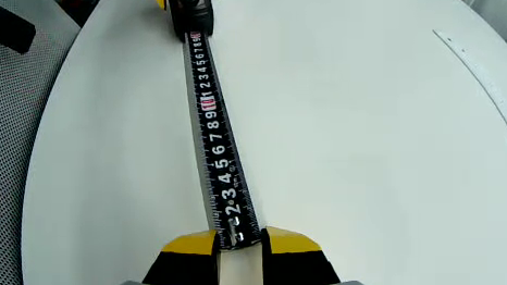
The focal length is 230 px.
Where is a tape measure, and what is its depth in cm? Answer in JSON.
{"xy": [224, 187], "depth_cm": 13.4}
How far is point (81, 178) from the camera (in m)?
0.149
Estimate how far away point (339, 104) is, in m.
0.180
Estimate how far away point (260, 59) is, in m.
0.215
